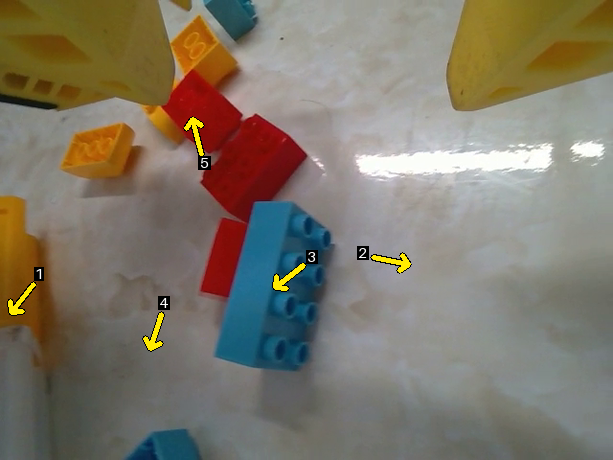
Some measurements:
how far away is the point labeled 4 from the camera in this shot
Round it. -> 0.20 m
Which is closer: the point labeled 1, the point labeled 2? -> the point labeled 2
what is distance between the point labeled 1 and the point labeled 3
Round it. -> 0.18 m
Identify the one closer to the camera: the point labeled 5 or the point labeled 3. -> the point labeled 3
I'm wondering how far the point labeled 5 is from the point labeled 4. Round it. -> 0.13 m
